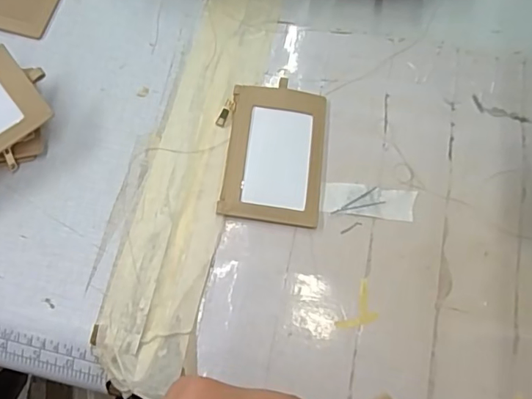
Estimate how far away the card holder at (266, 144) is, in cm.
38.2
